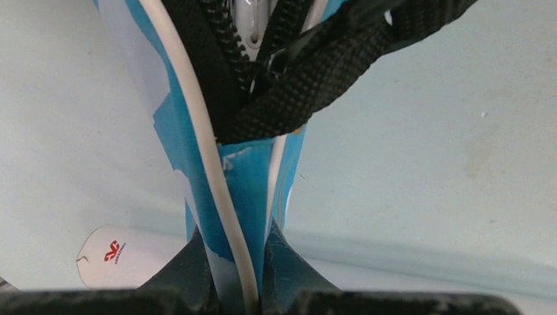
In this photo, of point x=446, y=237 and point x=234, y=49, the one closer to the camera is point x=234, y=49.
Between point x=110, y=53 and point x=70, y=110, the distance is 3 inches.
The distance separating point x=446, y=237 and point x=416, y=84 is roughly 4 inches.
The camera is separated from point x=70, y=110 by 15 inches.
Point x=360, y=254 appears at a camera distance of 11 inches.
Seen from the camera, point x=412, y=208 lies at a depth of 10 inches.
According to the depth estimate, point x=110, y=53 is 13 inches from the camera.
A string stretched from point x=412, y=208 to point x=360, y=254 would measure 2 inches.
